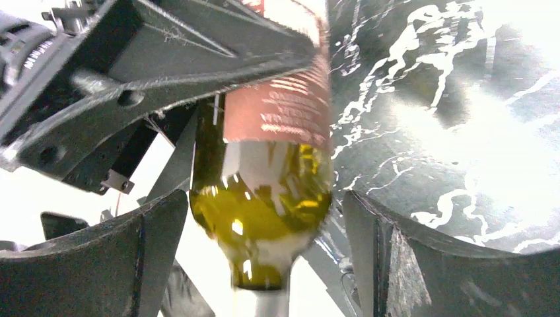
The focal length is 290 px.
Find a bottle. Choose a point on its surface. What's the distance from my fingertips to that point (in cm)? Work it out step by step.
Where the fingertips would meet: at (265, 195), depth ≈ 14.9 cm
Bottle: at (259, 194), depth ≈ 11.8 cm
Forward = object depth - fingertip depth = 11.8 - 14.9 = -3.1 cm
Right of the fingertips ≈ -0.1 cm
Down from the fingertips ≈ -0.4 cm
Total distance = √(forward² + right² + down²) = √((-3.1)² + (-0.1)² + (-0.4)²) = 3.1 cm
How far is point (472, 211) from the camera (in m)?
0.28
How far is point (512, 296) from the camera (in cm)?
4.7
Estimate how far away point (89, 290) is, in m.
0.07
